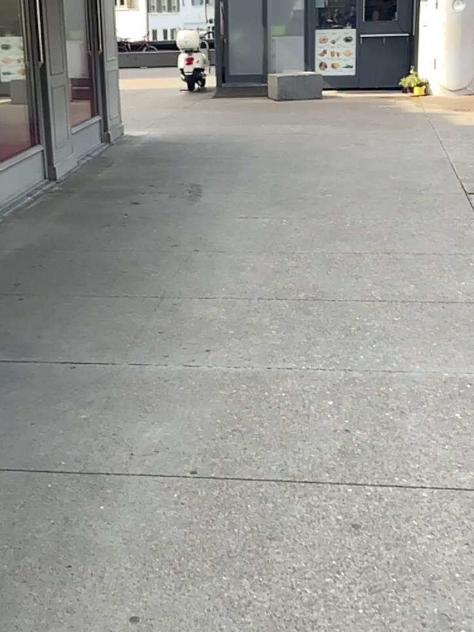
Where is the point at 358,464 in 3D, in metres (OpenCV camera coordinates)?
(0.41, 0.50, 3.53)

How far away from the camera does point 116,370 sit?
444cm

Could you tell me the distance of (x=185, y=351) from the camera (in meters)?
4.68

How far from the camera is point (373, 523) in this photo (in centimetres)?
312

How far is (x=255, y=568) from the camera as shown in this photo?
9.44ft

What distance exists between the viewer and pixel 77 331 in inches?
196

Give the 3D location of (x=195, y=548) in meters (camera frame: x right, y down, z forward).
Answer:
(-0.12, 0.66, 2.99)

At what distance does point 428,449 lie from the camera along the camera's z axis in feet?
11.9

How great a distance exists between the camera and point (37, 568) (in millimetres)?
2878

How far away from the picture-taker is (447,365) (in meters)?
4.46

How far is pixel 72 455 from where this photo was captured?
3.62 meters
